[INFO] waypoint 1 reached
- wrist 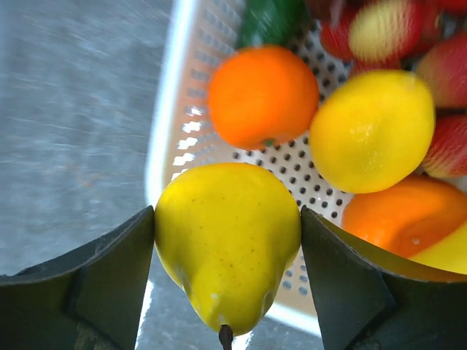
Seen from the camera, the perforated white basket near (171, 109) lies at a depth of 17.0 centimetres.
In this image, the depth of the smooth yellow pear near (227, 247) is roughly 11.1 centimetres.
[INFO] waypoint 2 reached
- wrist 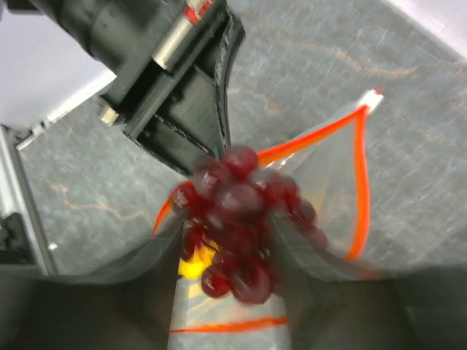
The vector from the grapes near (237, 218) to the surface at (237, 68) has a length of 41.7 centimetres.
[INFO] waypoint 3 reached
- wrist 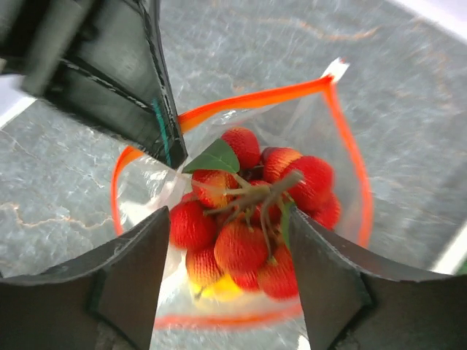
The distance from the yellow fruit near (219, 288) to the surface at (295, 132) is 24.7 centimetres.
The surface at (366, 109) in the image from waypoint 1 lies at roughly 14.4 centimetres from the camera.
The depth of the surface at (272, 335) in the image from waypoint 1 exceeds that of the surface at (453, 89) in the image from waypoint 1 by 13.9 centimetres.
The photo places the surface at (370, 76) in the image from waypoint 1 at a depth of 14.7 centimetres.
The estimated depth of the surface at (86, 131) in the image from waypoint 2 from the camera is 53.6 centimetres.
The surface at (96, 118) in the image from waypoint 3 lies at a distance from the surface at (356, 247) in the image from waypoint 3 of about 13.6 centimetres.
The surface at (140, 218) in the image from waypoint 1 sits 12.7 centimetres from the camera.
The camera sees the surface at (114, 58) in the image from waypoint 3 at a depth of 13.7 centimetres.
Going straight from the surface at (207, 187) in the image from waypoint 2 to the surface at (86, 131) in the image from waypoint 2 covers 48.0 centimetres.
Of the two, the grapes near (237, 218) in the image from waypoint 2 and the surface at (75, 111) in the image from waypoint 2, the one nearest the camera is the grapes near (237, 218) in the image from waypoint 2.
